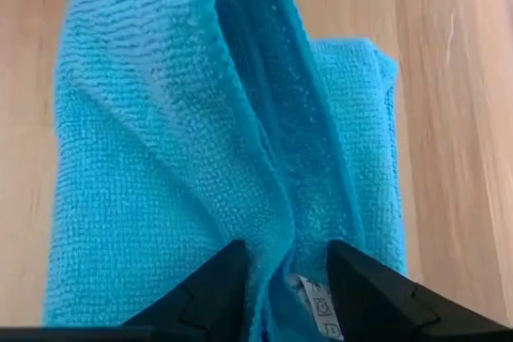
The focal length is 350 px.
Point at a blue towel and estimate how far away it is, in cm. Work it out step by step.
Pixel: (278, 230)
Endpoints: (56, 192), (398, 192)
Apparent span = 398 − 56 = 342 px
True span ≈ 10.9 cm
Depth = focal length × true span ÷ apparent span = 350 × 10.9 ÷ 342 = 11.2 cm
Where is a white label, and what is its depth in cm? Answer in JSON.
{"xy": [317, 305], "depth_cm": 10.6}
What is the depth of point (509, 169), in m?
0.13
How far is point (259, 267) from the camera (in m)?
0.10
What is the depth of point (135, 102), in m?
0.11
